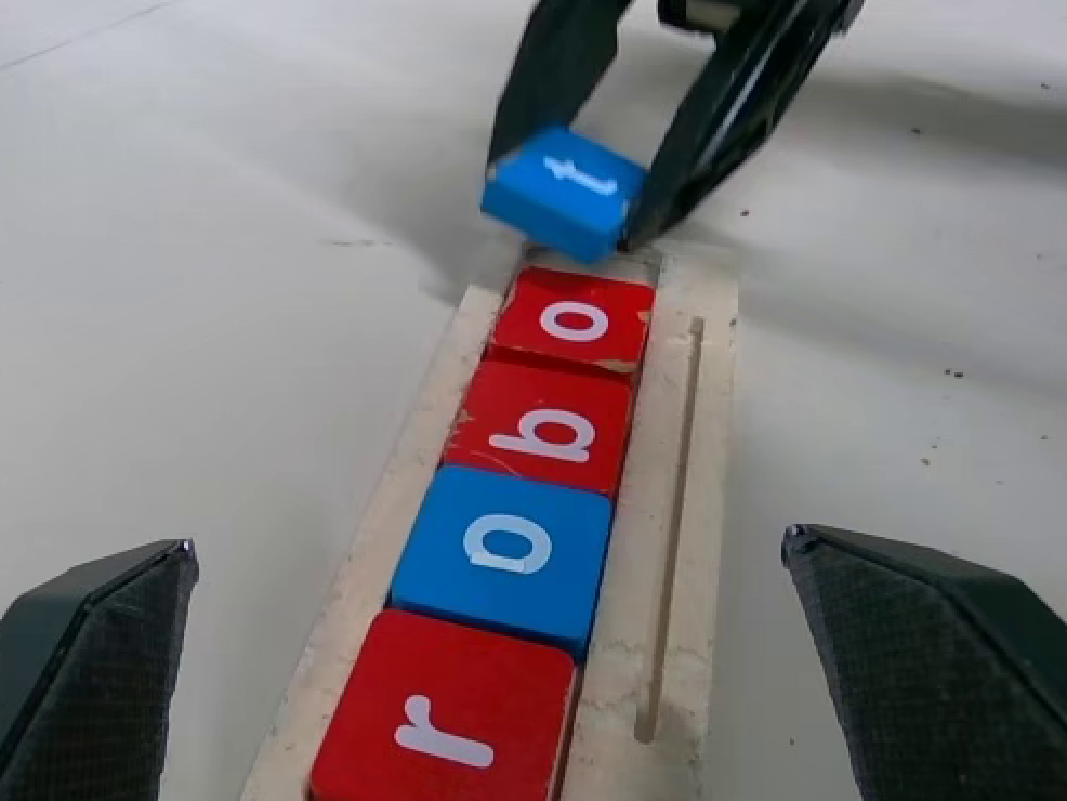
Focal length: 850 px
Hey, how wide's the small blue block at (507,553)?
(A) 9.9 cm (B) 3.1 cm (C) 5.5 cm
(B) 3.1 cm
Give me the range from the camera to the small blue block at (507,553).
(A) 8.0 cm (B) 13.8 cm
(B) 13.8 cm
